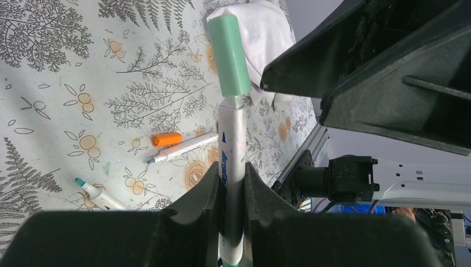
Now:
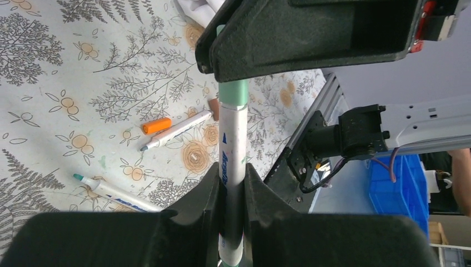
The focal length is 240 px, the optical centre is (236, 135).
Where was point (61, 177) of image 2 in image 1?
[60, 179]
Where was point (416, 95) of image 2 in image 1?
[394, 151]
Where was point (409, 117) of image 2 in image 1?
[398, 175]
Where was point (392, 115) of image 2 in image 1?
[383, 170]
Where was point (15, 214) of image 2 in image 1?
[1, 216]
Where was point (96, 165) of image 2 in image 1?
[99, 171]
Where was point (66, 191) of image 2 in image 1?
[63, 195]
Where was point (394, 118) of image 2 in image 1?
[384, 173]
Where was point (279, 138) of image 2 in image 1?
[272, 171]
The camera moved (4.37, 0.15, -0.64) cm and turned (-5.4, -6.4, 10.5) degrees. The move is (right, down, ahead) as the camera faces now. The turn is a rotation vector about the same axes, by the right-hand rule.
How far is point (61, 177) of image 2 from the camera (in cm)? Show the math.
Same point in image 1: (60, 179)
Lens distortion: small
With the camera's turn undone = (60, 179) rotated by (5.4, 6.4, -10.5) degrees = (108, 180)
Disparity in x = 108 - 61 = 47 px
Pixels from centre = 108 - 236 = -128 px
Depth = (focal length × move right - pixels from centre × move ahead) / disparity = (240 × 4.37 - (-128) × (-0.64)) / 47 = (1048.8 - 81.92) / 47 = 966.88 / 47 = 20.6 cm
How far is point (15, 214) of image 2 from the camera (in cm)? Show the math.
Same point in image 1: (1, 216)
Lens distortion: small
With the camera's turn undone = (1, 216) rotated by (5.4, 6.4, -10.5) degrees = (69, 220)
Disparity in x = 69 - 15 = 54 px
Pixels from centre = 69 - 236 = -167 px
Depth = (focal length × move right - pixels from centre × move ahead) / disparity = (240 × 4.37 - (-167) × (-0.64)) / 54 = (1048.8 - 106.88) / 54 = 941.92 / 54 = 17.4 cm
